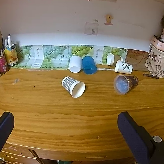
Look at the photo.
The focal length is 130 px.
the blue cup seen at (89, 64) width, estimated:
0.074 m.
the white cup seen at (75, 63) aperture needed:
0.068 m.
the checked paper cup seen at (73, 86) length:
0.101 m.
spatial distance the panda-print paper cup seen at (123, 66) to the checked paper cup seen at (73, 86):
0.314 m.
required jaw opening for the checked paper cup seen at (73, 86):
0.061 m.
the blue cup seen at (89, 64) depth estimate:
0.643 m.
deeper of the panda-print paper cup seen at (123, 66) and the checked paper cup seen at (73, 86):
The panda-print paper cup.
